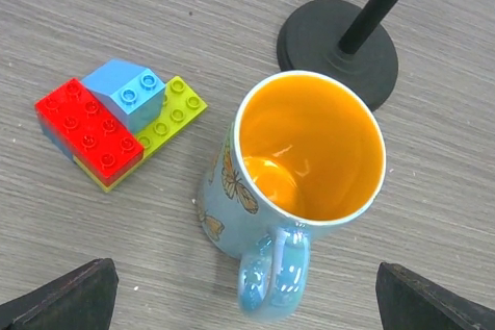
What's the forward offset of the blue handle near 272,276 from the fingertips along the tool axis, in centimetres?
4.0 centimetres.
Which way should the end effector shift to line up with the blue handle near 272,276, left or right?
Right.
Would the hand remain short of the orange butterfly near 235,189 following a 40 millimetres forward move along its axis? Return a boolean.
True
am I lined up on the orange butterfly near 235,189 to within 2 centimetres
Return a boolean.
False
